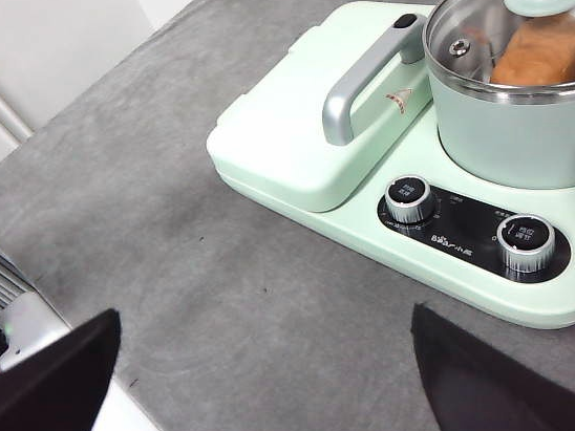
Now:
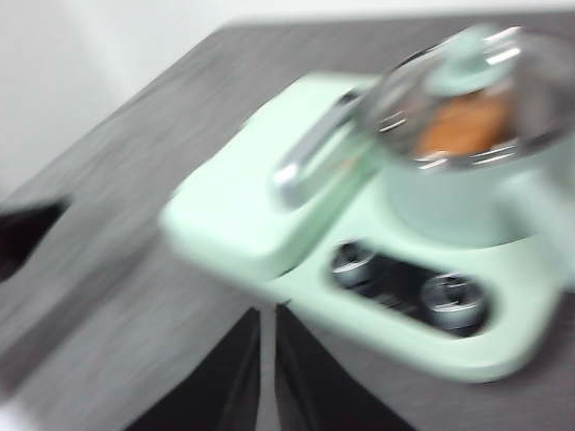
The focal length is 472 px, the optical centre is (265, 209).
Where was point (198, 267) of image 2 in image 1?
[239, 201]
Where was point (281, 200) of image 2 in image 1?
[331, 133]
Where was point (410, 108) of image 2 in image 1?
[485, 31]
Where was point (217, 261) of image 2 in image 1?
[260, 195]
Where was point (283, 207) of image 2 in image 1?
[333, 140]
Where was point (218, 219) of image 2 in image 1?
[263, 152]
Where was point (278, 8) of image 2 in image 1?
out of view
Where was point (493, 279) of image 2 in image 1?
[562, 224]
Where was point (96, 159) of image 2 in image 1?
[133, 88]
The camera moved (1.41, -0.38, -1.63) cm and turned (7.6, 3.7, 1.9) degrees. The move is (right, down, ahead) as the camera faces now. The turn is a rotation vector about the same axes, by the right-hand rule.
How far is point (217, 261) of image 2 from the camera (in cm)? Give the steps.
Match in image 1: (260, 195)
Lens distortion: small
Corrected for the turn = (260, 195) rotated by (-7.6, -3.7, -1.9) degrees = (230, 259)
Parallax in x = 230 - 217 = 13 px
Pixels from centre = 230 - 265 = -35 px
Depth = (focal length · move right - pixels from centre · move ahead) / parallax = (472 · 1.41 - (-35) · (-1.63)) / 13 = (665.52 - 57.05) / 13 = 608.47 / 13 = 46.8 cm
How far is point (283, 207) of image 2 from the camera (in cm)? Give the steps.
Match in image 1: (333, 140)
Lens distortion: small
Corrected for the turn = (333, 140) rotated by (-7.6, -3.7, -1.9) degrees = (300, 202)
Parallax in x = 300 - 283 = 17 px
Pixels from centre = 300 - 265 = 35 px
Depth = (focal length · move right - pixels from centre · move ahead) / parallax = (472 · 1.41 - 35 · (-1.63)) / 17 = (665.52 - (-57.05)) / 17 = 722.57 / 17 = 42.5 cm
